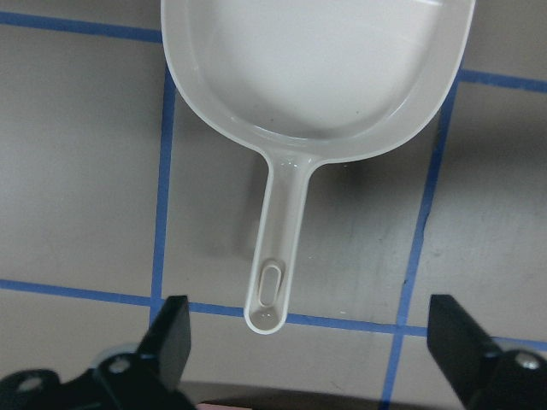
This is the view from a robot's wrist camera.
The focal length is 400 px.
Input: Please compare point (328, 340) and point (95, 75) and say which is nearer to the camera.
Output: Point (95, 75).
Input: Point (367, 310) and point (269, 26): which of them is farther from the lens?
Output: Point (367, 310).
Input: For this image, determine the depth of point (15, 220).
Output: 14.3 inches.
Input: Depth estimate for point (18, 231), please.
Output: 14.4 inches.
Input: What's the spatial distance between point (18, 231) and point (367, 310)?
Output: 13.1 inches.
Input: distance camera point (395, 263)
Output: 14.8 inches.
